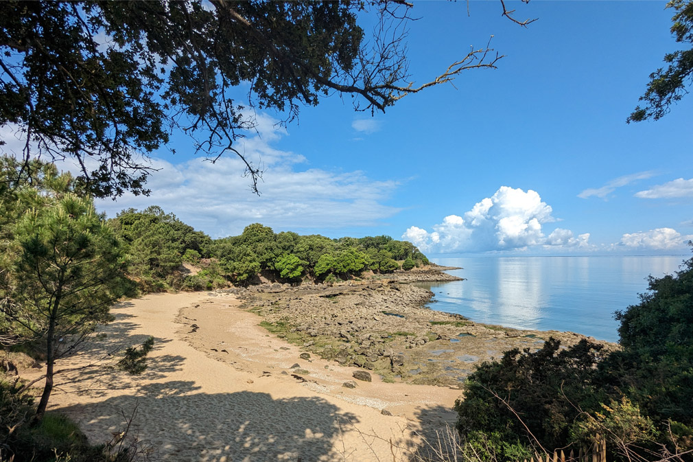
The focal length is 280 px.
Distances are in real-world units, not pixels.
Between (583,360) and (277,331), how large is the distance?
19.4 meters

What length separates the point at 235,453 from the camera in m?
6.43

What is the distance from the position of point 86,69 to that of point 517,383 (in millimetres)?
8611

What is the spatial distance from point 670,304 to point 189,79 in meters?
11.7

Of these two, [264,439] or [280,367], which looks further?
[280,367]

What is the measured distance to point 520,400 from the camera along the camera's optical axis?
5312 millimetres

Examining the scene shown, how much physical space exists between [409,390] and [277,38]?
520 inches

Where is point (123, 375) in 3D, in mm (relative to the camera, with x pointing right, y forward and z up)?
(-7869, 10008, -5117)

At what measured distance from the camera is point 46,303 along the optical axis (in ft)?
19.3

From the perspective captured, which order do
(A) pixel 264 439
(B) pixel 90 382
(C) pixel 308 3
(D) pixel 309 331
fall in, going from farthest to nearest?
(D) pixel 309 331, (B) pixel 90 382, (A) pixel 264 439, (C) pixel 308 3

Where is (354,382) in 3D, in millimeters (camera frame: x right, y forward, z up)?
(353, 12656, -6747)

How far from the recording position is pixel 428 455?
21.2ft

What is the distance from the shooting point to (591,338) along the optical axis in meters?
20.8

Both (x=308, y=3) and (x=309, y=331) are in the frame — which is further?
(x=309, y=331)

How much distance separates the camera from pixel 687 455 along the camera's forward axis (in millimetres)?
3080

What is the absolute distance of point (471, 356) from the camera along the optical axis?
17.2 metres

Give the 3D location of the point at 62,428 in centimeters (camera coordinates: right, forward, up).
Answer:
(-530, 529, -368)

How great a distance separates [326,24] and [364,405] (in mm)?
10801

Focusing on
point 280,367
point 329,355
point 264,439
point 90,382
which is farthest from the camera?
point 329,355

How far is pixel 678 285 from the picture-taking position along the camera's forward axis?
762cm

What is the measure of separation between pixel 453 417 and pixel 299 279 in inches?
1743

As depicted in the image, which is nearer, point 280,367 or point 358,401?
point 358,401

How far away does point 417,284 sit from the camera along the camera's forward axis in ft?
211
